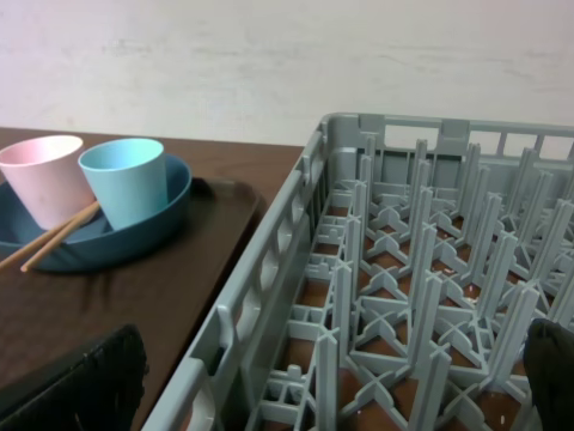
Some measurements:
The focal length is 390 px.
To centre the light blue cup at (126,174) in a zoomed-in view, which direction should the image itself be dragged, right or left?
right
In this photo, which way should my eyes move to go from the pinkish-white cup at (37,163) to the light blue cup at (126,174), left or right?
right
